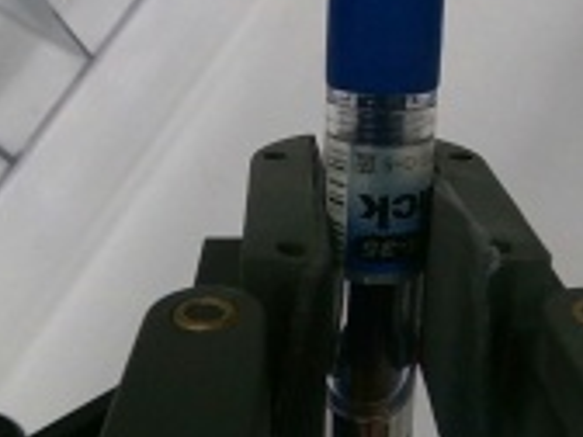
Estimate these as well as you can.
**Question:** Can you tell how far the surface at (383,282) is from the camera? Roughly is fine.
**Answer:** 4 in

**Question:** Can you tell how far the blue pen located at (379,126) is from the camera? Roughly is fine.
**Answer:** 4 in

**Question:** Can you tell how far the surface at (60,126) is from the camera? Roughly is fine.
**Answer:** 10 in

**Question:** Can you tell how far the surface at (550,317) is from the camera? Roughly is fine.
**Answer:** 3 in

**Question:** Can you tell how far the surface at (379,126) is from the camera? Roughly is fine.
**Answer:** 4 in

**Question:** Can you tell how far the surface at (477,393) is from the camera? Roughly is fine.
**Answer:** 3 in

